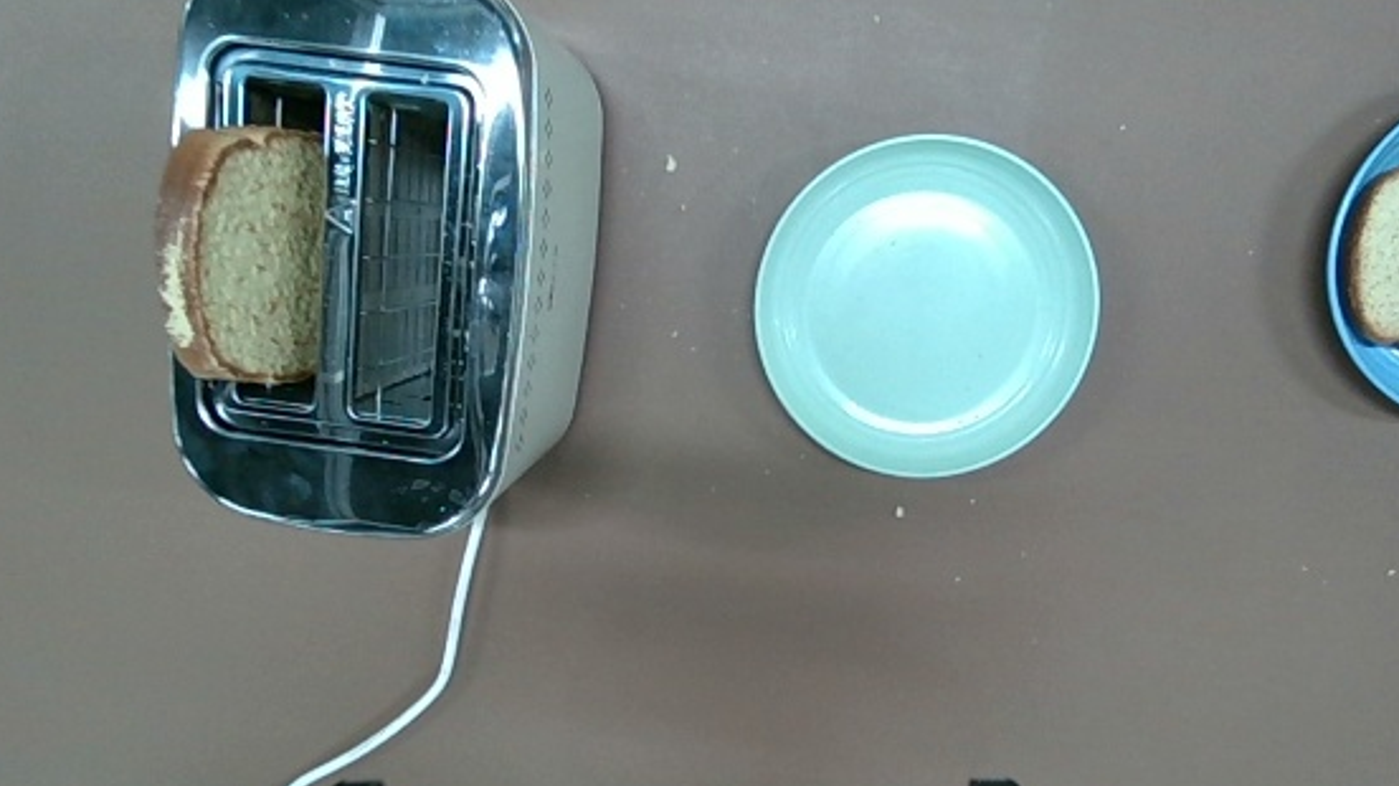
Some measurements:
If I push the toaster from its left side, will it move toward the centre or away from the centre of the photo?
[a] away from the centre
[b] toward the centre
b
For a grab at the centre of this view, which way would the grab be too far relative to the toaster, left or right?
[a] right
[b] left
a
